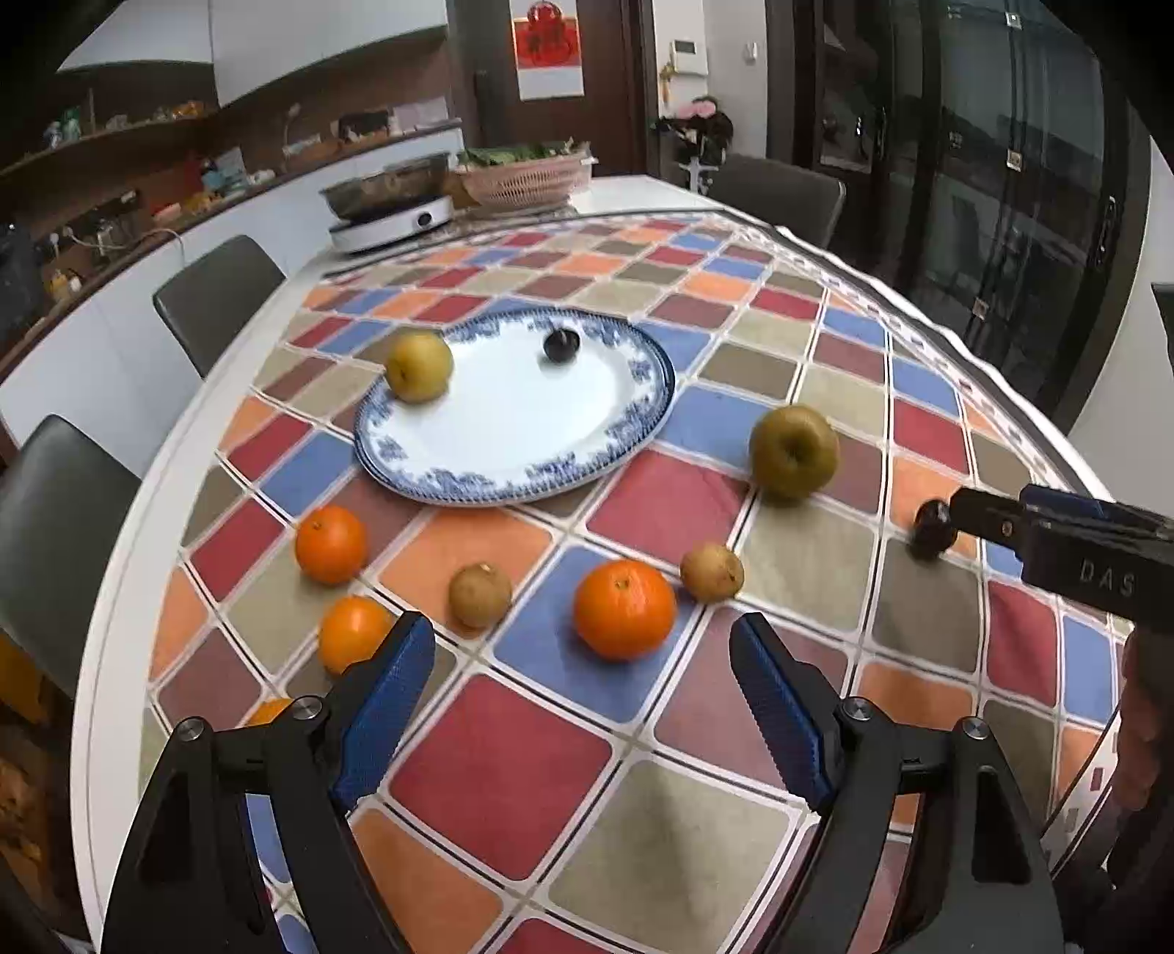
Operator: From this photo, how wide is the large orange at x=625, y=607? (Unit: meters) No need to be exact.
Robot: Approx. 0.04 m.
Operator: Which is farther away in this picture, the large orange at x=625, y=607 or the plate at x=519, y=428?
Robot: The plate.
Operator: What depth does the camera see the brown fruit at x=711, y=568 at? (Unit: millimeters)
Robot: Approx. 177 mm.
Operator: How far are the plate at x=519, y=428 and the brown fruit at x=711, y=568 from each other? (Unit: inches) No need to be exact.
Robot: Approx. 6 in.
